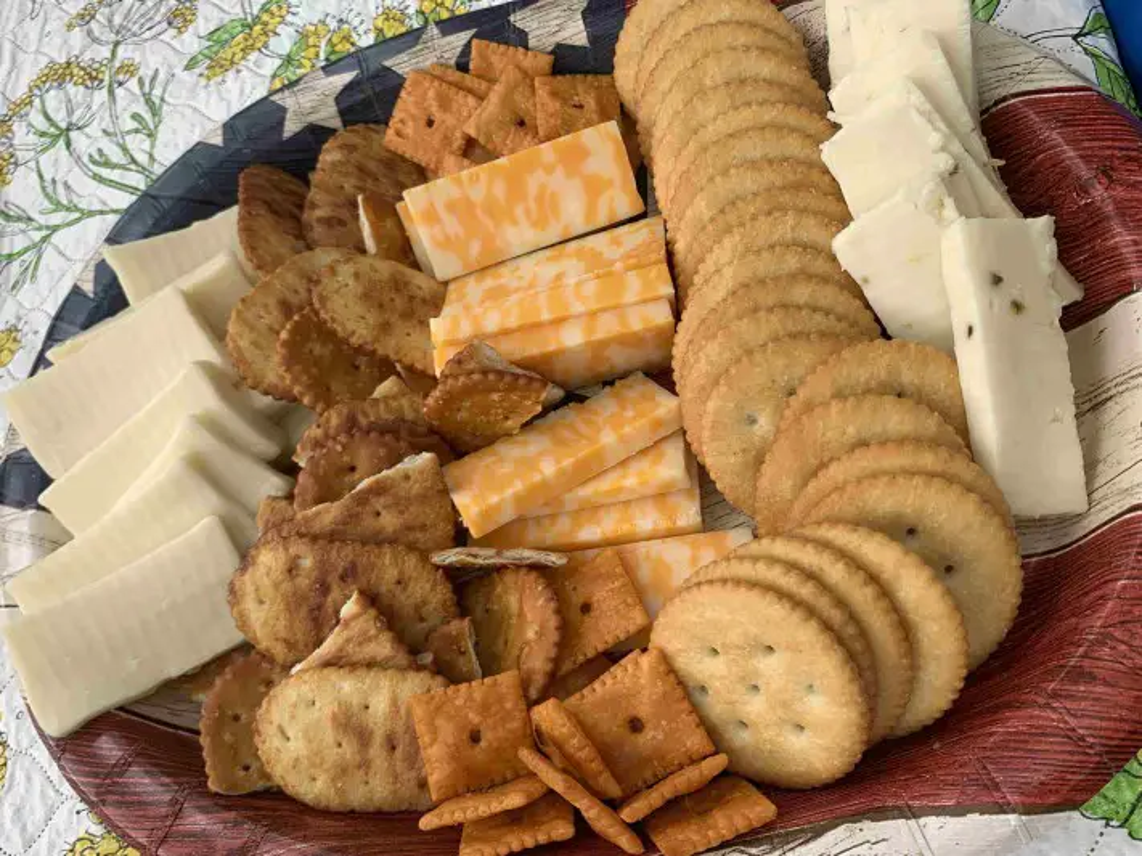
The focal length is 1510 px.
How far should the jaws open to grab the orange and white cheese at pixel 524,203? 23 millimeters.
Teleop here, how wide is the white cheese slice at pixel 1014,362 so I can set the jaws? 21 millimeters.
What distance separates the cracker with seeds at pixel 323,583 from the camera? 329 millimeters.
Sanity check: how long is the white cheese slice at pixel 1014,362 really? 59 millimeters.
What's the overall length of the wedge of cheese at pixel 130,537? 55 millimeters.
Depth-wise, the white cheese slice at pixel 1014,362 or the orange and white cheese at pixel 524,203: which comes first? The white cheese slice.
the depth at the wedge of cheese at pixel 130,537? 354 millimeters.
